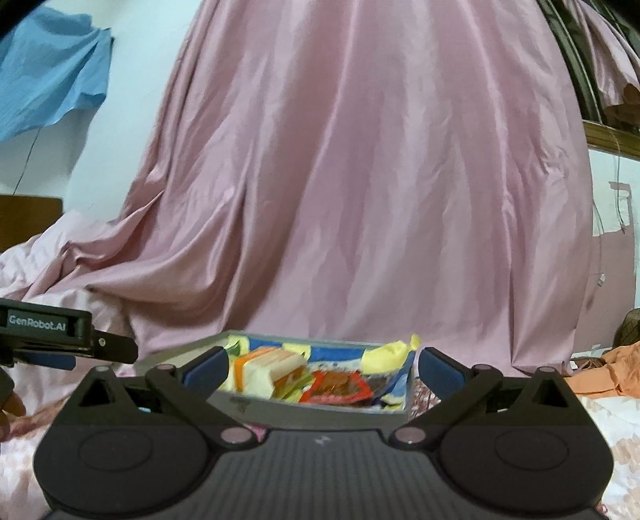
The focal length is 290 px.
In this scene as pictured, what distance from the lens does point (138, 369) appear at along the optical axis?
0.321m

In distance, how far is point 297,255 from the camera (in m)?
0.648

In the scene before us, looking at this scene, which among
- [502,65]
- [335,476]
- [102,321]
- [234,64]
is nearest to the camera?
[335,476]

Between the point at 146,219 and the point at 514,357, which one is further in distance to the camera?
the point at 146,219

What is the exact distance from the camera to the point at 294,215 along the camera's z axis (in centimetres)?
65.0

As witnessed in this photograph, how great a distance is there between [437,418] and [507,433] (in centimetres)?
1.8

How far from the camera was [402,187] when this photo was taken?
52.1cm

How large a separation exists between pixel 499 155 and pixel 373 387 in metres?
0.567

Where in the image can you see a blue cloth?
[52,80]

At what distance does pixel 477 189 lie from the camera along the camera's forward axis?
517 mm

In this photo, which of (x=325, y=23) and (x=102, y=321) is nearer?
(x=102, y=321)

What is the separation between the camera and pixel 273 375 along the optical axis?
30.9 centimetres

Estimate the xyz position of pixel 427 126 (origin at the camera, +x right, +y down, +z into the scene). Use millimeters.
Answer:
(196, -286, 485)

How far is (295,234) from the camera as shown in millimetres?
656

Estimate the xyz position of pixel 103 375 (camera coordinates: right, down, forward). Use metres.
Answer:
(-0.067, 0.030, 0.068)

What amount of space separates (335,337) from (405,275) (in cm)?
19.0

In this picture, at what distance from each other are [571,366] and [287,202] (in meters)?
0.714

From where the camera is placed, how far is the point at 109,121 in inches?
36.59
